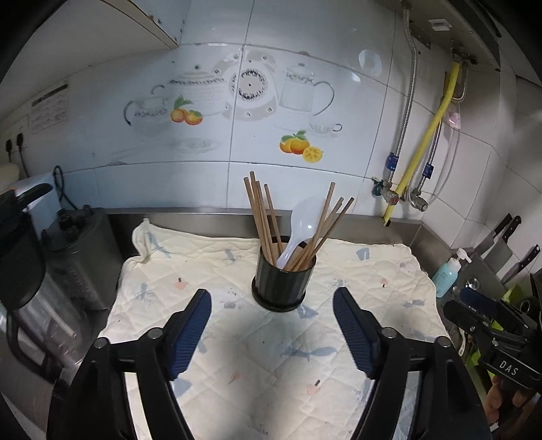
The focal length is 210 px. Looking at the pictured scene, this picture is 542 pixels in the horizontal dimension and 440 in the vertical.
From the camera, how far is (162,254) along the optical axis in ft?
1.469

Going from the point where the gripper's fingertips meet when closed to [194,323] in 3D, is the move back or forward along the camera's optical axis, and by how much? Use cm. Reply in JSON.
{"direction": "back", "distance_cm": 4.3}

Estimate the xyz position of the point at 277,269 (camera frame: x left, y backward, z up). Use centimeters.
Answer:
(-1.0, -33.5, -5.5)

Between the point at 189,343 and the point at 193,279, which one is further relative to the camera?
the point at 193,279

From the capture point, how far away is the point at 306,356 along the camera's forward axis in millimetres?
316

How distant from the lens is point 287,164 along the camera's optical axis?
1.420 feet

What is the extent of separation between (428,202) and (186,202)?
752mm

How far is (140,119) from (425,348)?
1.629 feet

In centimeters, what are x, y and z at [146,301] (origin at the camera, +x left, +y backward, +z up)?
(24.9, -34.6, -13.2)

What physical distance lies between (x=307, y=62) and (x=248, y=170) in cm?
26.7

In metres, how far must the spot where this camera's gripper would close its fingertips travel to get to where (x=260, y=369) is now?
0.242

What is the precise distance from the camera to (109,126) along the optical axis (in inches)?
11.52

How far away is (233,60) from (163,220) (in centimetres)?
36.7

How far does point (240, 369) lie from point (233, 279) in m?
0.202

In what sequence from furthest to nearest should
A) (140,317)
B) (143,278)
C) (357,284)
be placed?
(357,284)
(143,278)
(140,317)

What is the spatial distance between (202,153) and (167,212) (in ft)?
0.490

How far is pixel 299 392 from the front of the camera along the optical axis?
0.847 feet

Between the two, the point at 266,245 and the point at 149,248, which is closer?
the point at 266,245

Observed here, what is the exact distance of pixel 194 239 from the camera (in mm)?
456

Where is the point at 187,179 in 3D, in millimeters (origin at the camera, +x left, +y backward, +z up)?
(180, -409, 119)

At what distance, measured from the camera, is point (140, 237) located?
39.3cm

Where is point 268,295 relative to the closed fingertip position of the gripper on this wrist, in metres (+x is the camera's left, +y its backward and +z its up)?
(0.006, -0.247, -0.078)

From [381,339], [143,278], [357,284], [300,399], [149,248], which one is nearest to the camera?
[381,339]

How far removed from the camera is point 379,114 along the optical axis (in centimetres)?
38.5

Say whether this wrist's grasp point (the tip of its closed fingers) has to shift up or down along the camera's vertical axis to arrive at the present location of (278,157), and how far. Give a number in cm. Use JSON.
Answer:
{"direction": "up", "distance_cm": 19.9}

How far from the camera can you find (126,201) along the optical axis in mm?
402

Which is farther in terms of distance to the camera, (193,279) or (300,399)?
(193,279)
